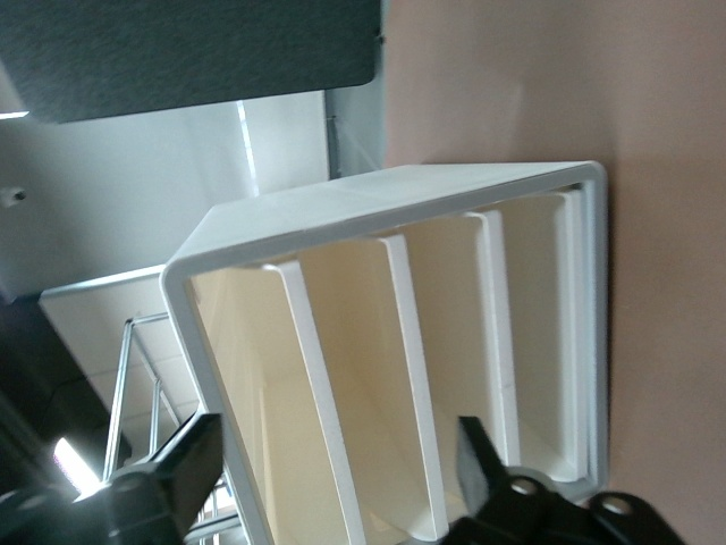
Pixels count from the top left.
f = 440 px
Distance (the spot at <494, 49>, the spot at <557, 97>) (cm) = 9.9
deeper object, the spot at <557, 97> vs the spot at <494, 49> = spot at <494, 49>
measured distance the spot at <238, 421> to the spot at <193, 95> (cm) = 257.3
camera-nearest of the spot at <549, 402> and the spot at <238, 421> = spot at <238, 421>
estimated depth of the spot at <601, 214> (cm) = 30.6
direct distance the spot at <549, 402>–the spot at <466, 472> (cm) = 28.3
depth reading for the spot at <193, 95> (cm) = 242.9
